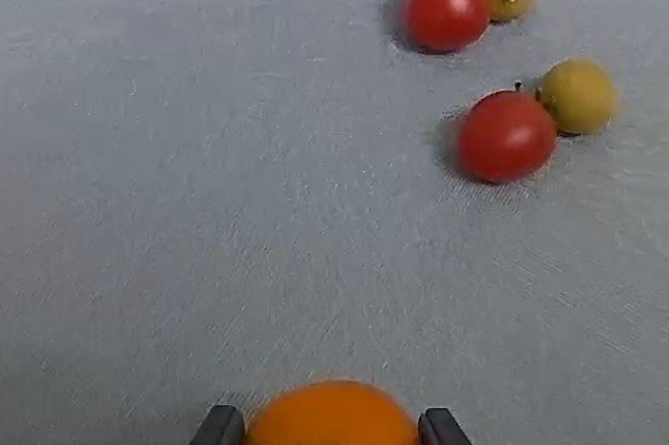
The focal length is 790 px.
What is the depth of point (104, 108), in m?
0.25
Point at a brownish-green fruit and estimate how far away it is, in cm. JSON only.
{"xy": [577, 90], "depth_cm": 26.0}
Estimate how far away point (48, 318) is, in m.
0.22
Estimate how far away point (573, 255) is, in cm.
24.4
